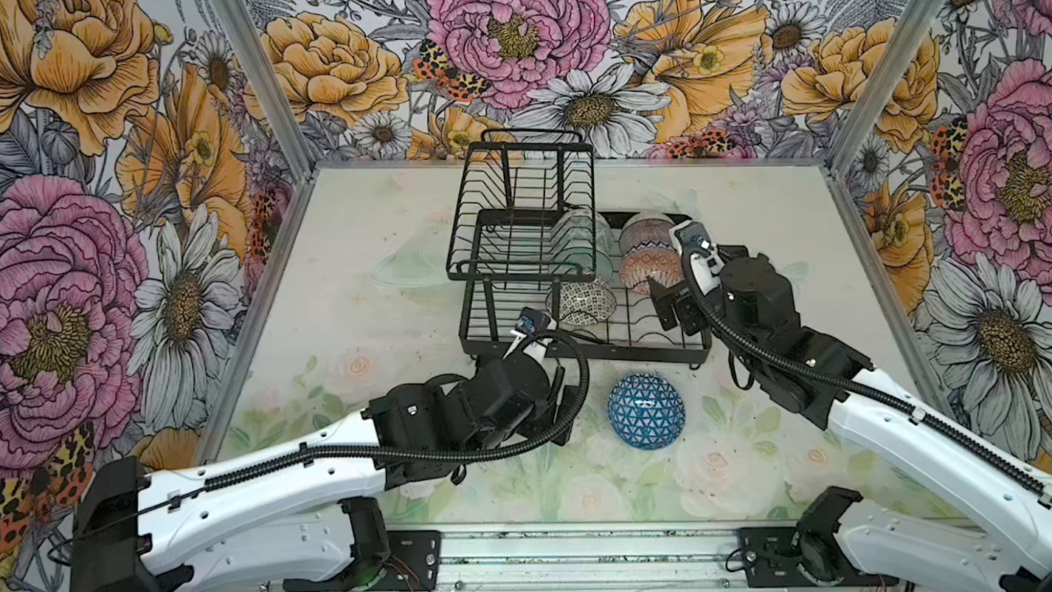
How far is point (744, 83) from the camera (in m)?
1.13
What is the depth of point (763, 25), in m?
1.03
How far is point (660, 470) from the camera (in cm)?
83.4
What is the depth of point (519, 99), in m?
1.15
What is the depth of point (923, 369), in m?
0.99
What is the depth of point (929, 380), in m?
0.98
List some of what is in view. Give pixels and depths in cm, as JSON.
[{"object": "green geometric pattern bowl", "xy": [586, 240], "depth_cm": 79.1}, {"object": "brown diamond pattern bowl", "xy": [588, 301], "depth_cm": 99.1}]
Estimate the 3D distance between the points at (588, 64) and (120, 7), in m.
0.73
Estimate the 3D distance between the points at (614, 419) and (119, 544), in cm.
61.6
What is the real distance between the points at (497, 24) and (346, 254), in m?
0.52
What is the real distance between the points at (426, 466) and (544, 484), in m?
0.37
